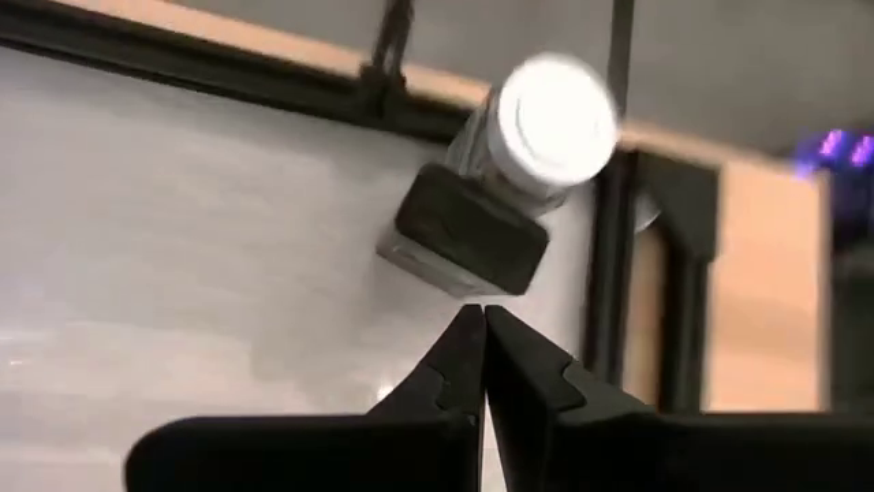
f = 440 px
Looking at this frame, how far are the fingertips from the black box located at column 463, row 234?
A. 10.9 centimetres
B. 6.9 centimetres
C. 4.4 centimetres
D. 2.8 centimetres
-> B.
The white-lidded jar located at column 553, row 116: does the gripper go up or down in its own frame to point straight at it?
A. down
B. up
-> B.
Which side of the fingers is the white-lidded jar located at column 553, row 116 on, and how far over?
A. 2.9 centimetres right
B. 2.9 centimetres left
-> A.
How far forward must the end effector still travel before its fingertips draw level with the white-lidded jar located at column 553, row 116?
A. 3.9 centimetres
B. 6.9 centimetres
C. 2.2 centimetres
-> B.
